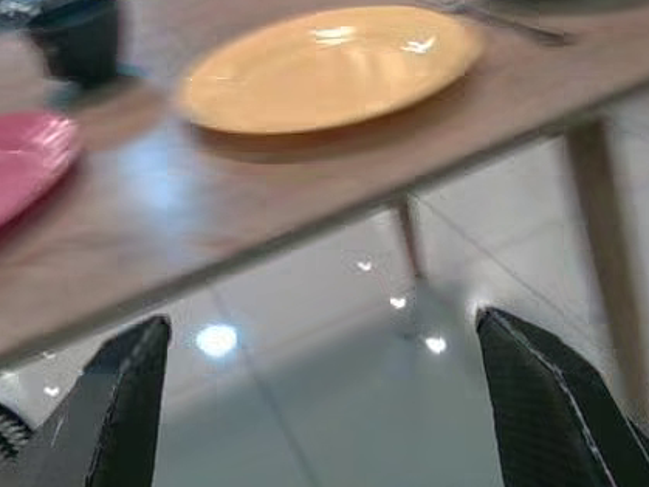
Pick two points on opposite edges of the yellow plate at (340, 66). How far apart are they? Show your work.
Real size: about 20.1 cm
Endpoints: (182, 104), (474, 35)
Size in the image = sqrt((474 - 182)^2 + (104 - 35)^2) = 300 px
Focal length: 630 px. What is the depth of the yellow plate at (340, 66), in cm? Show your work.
Distance from the camera = focal length * real size / size in the image = 630 * 20.1 / 300 = 42.2 cm
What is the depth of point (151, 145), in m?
0.437
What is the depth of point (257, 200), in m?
0.350
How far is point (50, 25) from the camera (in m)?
0.565
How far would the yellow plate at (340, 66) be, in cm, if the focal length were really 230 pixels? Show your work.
Distance from the camera = focal length * real size / size in the image = 230 * 20.1 / 300 = 15.4 cm
